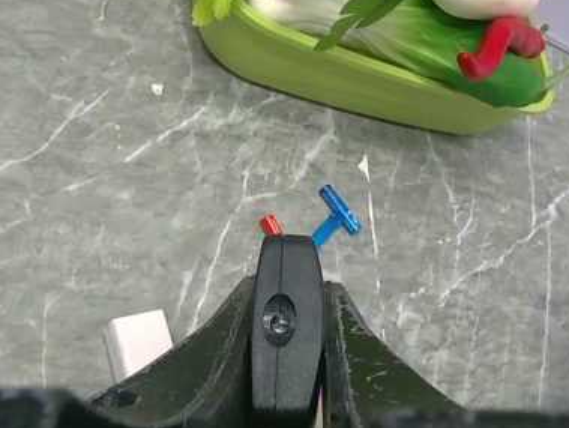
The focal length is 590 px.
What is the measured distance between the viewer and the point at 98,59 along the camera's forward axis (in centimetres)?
42.1

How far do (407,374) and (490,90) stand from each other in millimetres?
392

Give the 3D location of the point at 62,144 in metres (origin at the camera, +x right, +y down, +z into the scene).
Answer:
(-0.139, -0.043, 0.377)

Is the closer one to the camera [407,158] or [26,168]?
[26,168]

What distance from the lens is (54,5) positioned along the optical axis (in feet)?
1.40

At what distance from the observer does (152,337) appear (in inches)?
12.61

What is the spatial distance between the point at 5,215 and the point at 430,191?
13.20 inches

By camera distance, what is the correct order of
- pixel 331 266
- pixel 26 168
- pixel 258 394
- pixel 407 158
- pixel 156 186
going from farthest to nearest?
pixel 407 158
pixel 331 266
pixel 156 186
pixel 26 168
pixel 258 394

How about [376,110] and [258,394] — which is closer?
[258,394]

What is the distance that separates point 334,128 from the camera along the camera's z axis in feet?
1.63

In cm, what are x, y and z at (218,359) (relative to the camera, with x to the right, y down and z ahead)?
(-1.0, 2.3, 9.4)

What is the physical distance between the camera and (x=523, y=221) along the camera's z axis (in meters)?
0.56

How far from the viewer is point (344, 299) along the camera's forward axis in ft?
0.42

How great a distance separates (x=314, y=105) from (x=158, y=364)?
1.392 ft

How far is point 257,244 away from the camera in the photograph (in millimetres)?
408

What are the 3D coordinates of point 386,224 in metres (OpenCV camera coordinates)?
(0.083, 0.009, 0.472)

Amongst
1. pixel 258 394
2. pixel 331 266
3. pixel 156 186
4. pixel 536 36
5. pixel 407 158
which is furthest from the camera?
pixel 407 158

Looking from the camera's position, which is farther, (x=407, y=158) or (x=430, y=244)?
(x=407, y=158)

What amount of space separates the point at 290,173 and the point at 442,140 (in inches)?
7.27

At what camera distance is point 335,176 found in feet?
1.55

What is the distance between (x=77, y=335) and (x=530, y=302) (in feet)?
1.24

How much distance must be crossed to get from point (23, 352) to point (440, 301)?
29.9 cm

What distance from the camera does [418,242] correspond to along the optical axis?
478 mm
